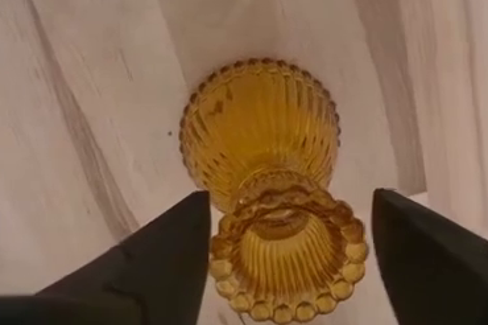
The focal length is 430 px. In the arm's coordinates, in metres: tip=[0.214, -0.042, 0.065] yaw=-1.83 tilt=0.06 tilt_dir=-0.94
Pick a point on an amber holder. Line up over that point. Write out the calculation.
Amber holder: pixel (260, 131)
Where the gripper would land: (294, 207)
Error right in the image ≈ -0.007 m
Error up in the image ≈ 0.005 m
Image right, in the arm's axes = (cos(yaw), sin(yaw)) = (cos(-1.83), sin(-1.83)) = (-0.256, -0.967)
Image up, in the arm's axes = (-sin(yaw), cos(yaw)) = (0.967, -0.256)
Move = error right × image right + error up × image up = -0.007 × (-0.256, -0.967) + 0.005 × (0.967, -0.256) = (0.007, 0.005) m
New position = tip + move = (0.214, -0.042) + (0.007, 0.005) = (0.221, -0.037) m
Distance to move = √(0.007² + 0.005²) = 0.009 m
Lined up to begin with (within 0.02 m)? 0.009 < 0.02, so yes
